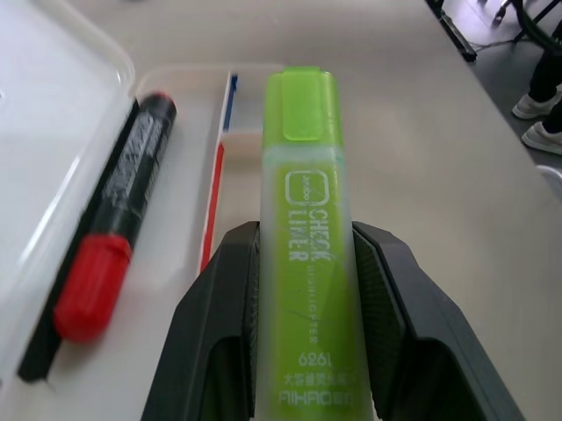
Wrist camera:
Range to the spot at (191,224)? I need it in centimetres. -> 14.7 centimetres
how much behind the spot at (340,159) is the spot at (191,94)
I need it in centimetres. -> 10.6 centimetres
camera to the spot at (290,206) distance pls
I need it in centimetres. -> 8.9 centimetres
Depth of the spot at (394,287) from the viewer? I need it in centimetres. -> 6.7 centimetres
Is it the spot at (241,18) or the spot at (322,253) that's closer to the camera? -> the spot at (322,253)
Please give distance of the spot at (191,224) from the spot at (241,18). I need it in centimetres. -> 20.5 centimetres
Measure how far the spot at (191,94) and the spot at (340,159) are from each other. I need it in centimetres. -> 13.6 centimetres
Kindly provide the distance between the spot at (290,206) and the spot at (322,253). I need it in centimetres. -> 1.5 centimetres
